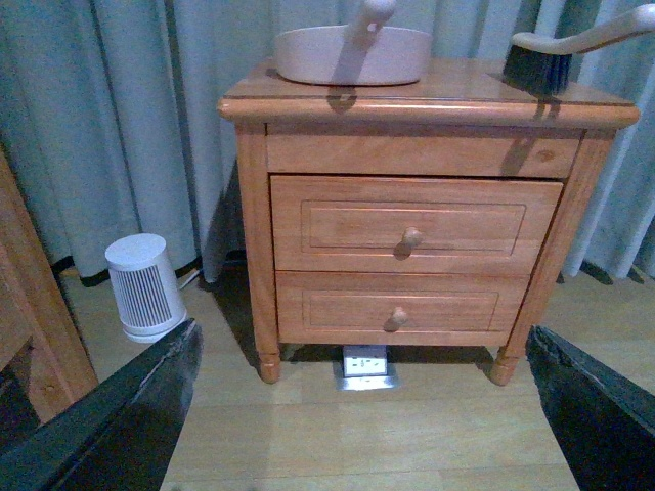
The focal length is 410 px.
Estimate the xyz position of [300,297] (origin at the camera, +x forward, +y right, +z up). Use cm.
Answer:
(60.9, -4.0, -6.8)

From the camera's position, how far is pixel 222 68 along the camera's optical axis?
73.4 centimetres

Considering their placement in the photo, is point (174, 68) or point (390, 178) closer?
point (390, 178)

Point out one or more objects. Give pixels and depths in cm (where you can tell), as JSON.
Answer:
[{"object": "small white appliance", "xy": [143, 287]}, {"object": "floor socket plate", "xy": [364, 366], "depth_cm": 72.3}]

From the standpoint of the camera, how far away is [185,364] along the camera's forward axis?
8.8cm

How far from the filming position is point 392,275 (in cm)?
58.8

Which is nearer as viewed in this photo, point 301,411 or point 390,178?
point 390,178

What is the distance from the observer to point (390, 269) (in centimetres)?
58.1

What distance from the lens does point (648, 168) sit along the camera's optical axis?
0.796 metres

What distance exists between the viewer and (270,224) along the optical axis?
1.776 feet

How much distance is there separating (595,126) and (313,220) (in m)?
0.347

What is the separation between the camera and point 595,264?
940mm

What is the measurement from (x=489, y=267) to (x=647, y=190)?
48.1cm

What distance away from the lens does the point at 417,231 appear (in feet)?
1.793

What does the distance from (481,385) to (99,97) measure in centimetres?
89.6

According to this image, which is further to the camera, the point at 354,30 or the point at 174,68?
the point at 174,68

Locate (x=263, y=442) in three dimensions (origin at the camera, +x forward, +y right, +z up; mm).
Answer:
(643, -100, -302)

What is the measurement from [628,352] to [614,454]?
931 mm
